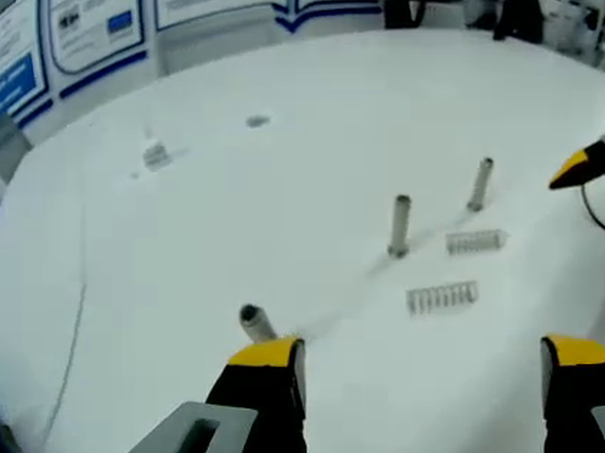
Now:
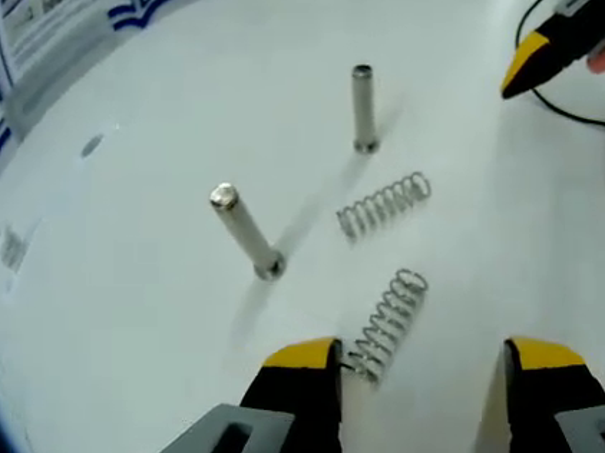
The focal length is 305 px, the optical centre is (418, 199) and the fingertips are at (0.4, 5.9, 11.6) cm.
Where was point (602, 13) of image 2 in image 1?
out of view
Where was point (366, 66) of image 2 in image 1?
[490, 159]
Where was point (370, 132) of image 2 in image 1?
[480, 200]
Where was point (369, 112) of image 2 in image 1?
[483, 188]
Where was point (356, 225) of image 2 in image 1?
[456, 246]
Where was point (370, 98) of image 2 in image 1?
[487, 180]
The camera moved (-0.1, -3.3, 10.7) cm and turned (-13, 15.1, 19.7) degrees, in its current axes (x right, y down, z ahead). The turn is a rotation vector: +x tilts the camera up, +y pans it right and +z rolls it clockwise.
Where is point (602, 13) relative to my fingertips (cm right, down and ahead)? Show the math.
Match in image 1: out of view, so can't triangulate
Depth by eye ≈ 13.7 cm
Right of the camera ≈ 11.4 cm
Down from the camera ≈ -11.5 cm
From the fingertips = (right, down, depth) - fingertips = (11.4, -11.5, 13.7) - (0.4, 5.9, 11.6) = (11.0, -17.4, 2.1) cm
Between the fingers? no
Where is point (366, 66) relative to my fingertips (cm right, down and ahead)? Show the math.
Match in image 1: (490, 159)
Lens distortion: too large to triangulate
Depth by eye ≈ 15.7 cm
Right of the camera ≈ -2.9 cm
Down from the camera ≈ -7.4 cm
From the fingertips = (right, down, depth) - fingertips = (-2.9, -7.4, 15.7) - (0.4, 5.9, 11.6) = (-3.3, -13.3, 4.1) cm
Between the fingers? no
